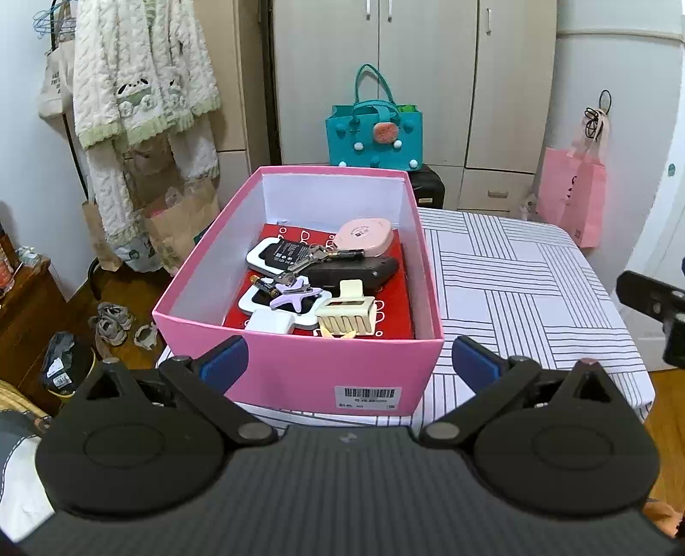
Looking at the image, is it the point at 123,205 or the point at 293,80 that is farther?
the point at 293,80

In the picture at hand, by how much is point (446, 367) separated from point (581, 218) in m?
0.825

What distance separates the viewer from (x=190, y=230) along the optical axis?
1.099 m

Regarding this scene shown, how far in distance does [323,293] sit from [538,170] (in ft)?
4.186

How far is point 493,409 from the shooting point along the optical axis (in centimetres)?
6.5

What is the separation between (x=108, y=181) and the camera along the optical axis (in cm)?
75.1

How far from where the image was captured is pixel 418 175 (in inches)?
40.87

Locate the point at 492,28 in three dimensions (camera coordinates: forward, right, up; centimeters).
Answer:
(83.4, 53.2, 86.2)

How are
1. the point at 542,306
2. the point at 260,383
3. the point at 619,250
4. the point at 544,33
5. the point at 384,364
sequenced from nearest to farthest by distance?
the point at 384,364, the point at 260,383, the point at 542,306, the point at 619,250, the point at 544,33

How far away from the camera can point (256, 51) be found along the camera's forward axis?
1.097 meters

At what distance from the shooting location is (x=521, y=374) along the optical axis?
0.260 feet

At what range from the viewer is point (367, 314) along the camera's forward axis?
0.285 meters

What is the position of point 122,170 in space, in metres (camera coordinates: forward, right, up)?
(0.809, -0.718, 0.301)

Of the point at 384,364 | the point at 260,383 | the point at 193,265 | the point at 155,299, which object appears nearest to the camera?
the point at 384,364

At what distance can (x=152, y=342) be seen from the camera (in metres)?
1.043

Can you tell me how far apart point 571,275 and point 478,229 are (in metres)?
0.184

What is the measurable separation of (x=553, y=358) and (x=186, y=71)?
1273 mm

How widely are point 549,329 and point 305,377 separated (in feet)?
1.009

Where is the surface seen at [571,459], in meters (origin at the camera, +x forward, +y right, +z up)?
(0.039, 0.041, -0.036)

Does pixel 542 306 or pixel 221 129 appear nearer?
pixel 542 306

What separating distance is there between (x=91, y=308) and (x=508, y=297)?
1.698 m

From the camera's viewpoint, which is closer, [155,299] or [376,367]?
[376,367]

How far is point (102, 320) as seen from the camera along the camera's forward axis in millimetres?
1069
